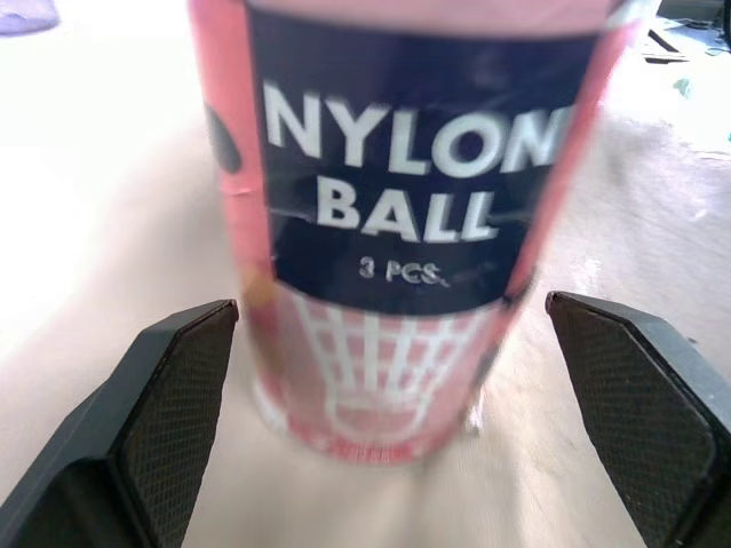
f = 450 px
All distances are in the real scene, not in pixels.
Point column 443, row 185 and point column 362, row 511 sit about 7.9 centimeters from each other.
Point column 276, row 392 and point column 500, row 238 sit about 6.6 centimeters from each other.
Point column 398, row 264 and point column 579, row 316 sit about 4.3 centimeters from each other.
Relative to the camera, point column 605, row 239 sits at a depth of 18.6 centimeters.
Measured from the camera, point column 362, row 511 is 10.2 centimeters away.
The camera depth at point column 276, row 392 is 10.6 centimeters.
